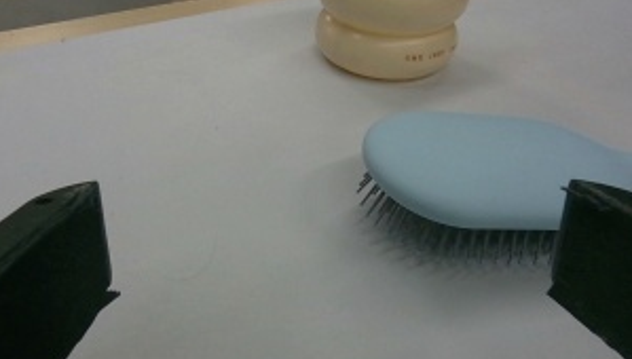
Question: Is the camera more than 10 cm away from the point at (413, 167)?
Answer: yes

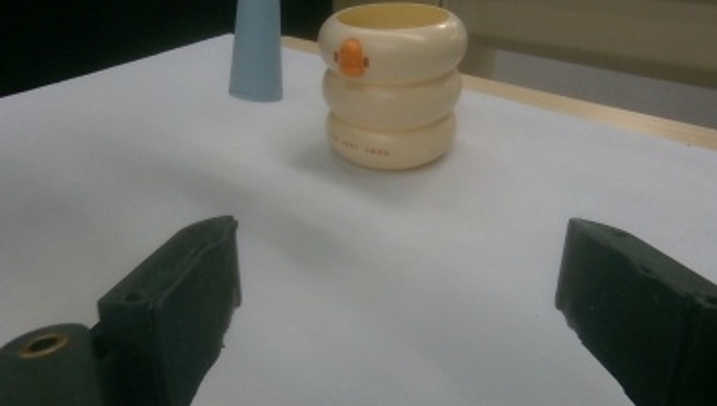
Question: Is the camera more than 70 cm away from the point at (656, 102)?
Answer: yes

